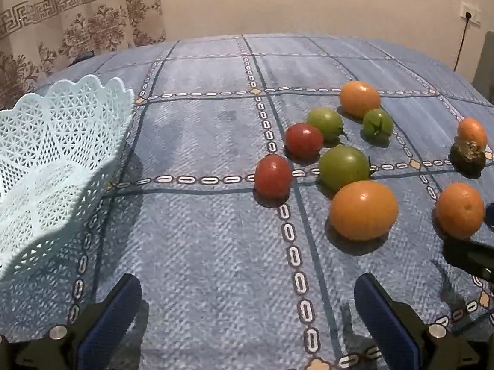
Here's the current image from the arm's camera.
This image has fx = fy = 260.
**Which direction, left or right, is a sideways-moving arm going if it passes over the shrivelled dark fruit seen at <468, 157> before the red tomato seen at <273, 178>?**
left

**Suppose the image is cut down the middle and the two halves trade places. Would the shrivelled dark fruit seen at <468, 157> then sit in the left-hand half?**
yes

